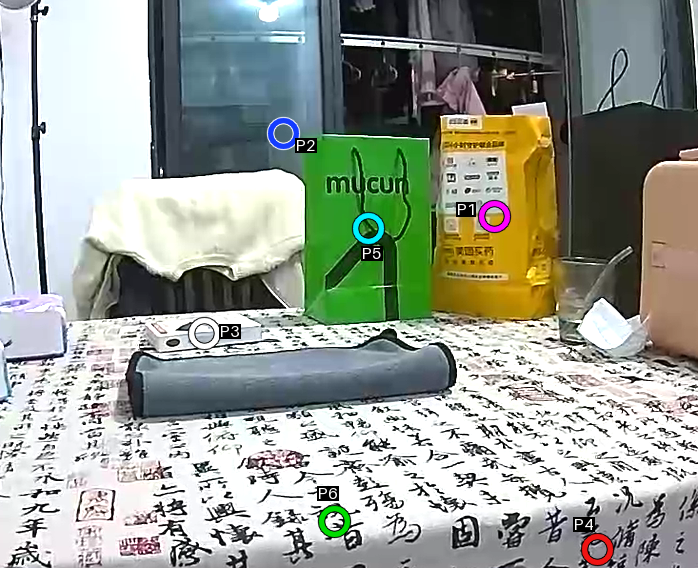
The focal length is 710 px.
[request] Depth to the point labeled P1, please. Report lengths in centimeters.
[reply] 104.4 centimeters.
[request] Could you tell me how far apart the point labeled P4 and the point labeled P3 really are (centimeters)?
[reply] 56.2 centimeters.
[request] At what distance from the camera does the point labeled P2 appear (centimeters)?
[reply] 257.4 centimeters.
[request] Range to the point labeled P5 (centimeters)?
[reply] 101.6 centimeters.
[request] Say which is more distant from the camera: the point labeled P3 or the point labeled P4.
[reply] The point labeled P3.
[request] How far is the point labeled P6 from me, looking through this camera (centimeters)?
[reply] 37.8 centimeters.
